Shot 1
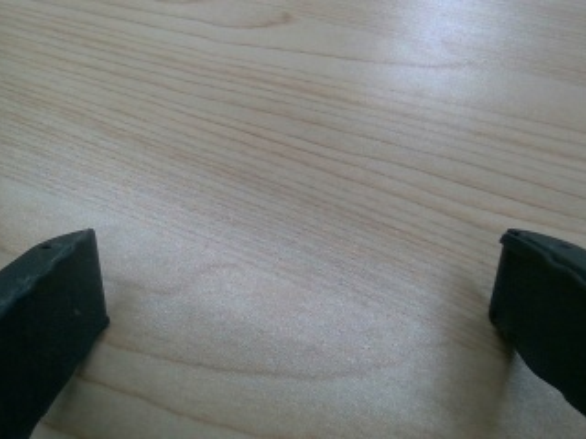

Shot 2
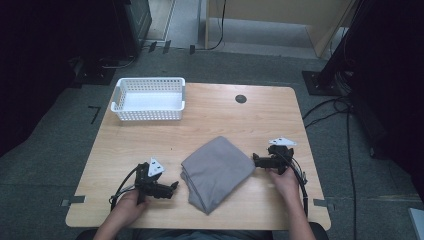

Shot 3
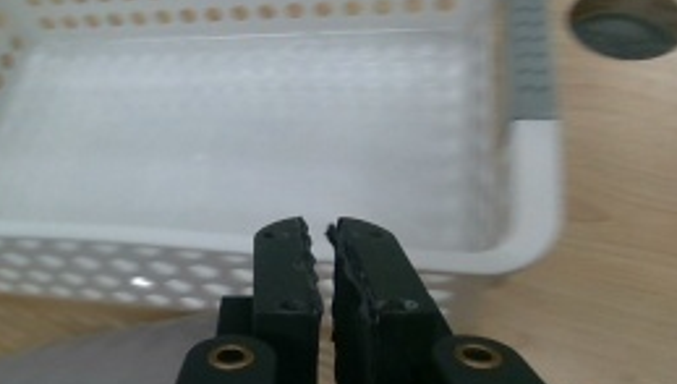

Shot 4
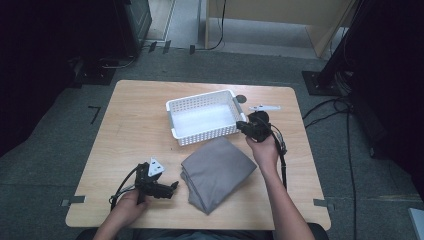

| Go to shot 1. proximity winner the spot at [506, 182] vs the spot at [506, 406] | the spot at [506, 406] |
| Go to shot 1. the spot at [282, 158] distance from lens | 11.7 cm |
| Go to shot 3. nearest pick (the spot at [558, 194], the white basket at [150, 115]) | the spot at [558, 194] |
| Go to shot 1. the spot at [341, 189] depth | 11.3 cm |
